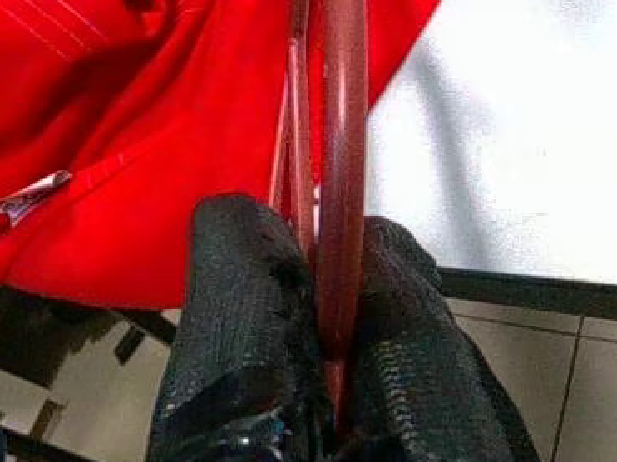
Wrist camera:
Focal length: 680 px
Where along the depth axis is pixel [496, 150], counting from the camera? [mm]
174 mm

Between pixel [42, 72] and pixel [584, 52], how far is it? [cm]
17.4 cm

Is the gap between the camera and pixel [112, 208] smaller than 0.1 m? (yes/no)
no

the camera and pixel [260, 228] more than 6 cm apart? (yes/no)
yes

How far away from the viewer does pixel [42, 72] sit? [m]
0.227 m

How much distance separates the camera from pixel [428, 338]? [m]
0.065 m

